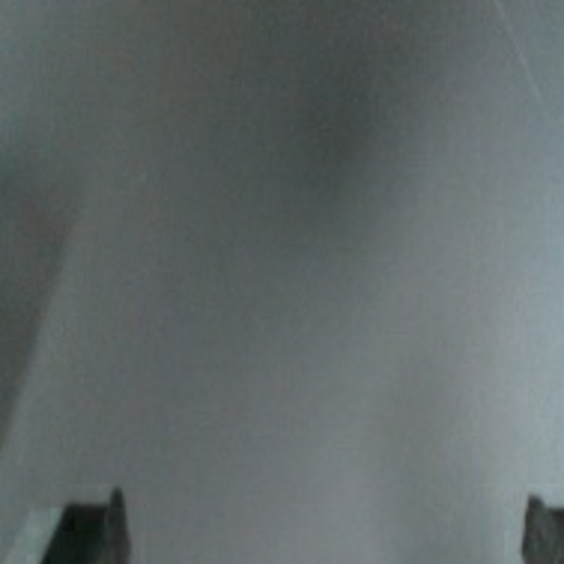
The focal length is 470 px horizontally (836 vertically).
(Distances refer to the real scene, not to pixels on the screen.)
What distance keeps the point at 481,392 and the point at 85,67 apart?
5.29 inches

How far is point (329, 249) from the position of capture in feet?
0.476

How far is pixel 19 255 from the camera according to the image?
6.05 inches

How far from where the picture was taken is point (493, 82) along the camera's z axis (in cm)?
13.4

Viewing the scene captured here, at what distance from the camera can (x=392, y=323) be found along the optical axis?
14.7cm

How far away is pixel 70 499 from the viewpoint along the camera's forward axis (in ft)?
0.542

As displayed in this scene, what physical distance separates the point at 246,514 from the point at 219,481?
0.037ft

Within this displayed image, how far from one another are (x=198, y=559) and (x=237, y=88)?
0.092 meters

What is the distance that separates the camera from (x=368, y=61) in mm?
136

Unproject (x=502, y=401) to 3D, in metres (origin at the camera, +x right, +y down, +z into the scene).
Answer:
(0.070, 0.021, 0.148)

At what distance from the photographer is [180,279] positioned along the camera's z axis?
0.493 feet

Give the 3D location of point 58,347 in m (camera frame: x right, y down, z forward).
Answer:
(-0.073, 0.012, 0.157)

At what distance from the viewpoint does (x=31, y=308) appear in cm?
15.6

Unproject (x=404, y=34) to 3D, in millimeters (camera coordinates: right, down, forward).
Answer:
(35, -40, 134)

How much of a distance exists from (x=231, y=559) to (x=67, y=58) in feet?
0.344

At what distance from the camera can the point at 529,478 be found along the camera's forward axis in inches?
5.96

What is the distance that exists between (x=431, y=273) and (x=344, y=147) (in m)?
0.035

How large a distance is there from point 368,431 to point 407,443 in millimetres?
13
